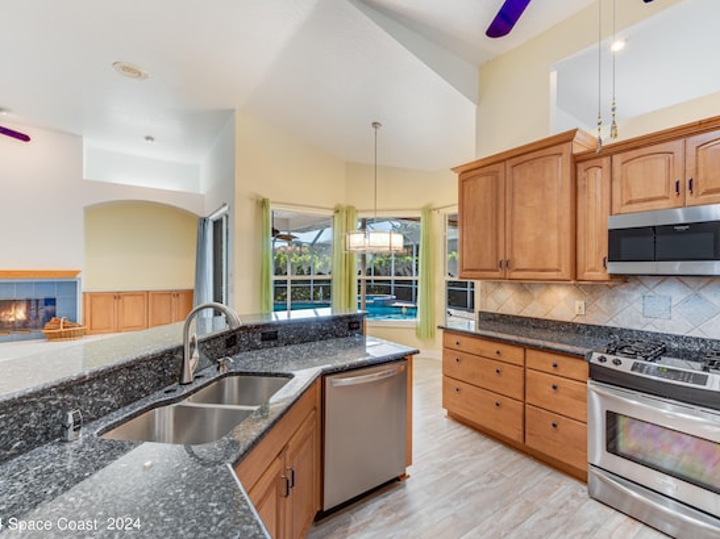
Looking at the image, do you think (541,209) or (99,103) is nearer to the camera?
(541,209)

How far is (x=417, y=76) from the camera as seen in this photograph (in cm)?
317

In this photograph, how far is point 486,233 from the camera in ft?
10.0

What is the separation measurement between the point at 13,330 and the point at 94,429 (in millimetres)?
6109

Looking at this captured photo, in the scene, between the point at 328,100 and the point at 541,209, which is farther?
the point at 328,100

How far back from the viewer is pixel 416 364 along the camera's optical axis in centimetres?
510

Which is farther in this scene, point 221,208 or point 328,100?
point 221,208

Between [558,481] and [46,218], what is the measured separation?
7.12m

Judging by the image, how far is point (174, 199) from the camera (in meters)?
6.21

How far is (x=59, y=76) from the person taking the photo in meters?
3.92

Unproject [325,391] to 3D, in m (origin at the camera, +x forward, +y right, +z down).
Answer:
(1.89, -0.18, 0.64)

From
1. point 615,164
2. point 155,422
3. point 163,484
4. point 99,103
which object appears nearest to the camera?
point 163,484

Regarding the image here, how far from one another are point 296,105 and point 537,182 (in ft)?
9.19

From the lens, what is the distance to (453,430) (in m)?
3.03

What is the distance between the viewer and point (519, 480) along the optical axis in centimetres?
230

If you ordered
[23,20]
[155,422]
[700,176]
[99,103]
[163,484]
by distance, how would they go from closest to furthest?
[163,484]
[155,422]
[700,176]
[23,20]
[99,103]

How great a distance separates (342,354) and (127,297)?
5.91 meters

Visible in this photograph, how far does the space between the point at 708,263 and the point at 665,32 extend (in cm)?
181

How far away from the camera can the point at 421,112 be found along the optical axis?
12.3 feet

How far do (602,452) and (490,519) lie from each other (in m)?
0.79

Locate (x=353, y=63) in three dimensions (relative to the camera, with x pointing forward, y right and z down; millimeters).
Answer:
(3172, -50, -1842)

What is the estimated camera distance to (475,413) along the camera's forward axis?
291 centimetres

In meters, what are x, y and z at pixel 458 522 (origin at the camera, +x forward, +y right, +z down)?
(1.94, 0.55, 1.40)
